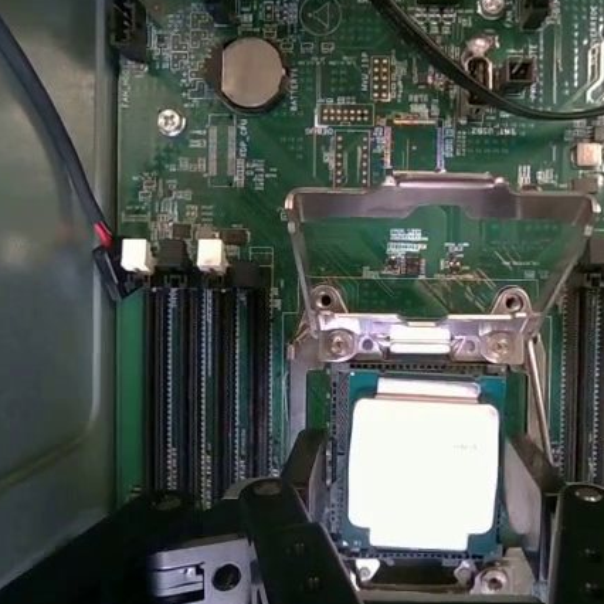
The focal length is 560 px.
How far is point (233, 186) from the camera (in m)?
0.167
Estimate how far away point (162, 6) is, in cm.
16.6
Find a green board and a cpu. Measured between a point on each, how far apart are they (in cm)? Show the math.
Green board: pixel (387, 73), depth ≈ 16.6 cm
Cpu: pixel (423, 478), depth ≈ 16.0 cm
Offset across the image ≈ 11.9 cm
Depth offset = 16.6 − 16.0 = 0.6 cm
Straight-line distance = √(offset across the image² + depth offset²) = √(11.9² + 0.6²) = 11.9 cm
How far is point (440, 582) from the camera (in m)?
0.164
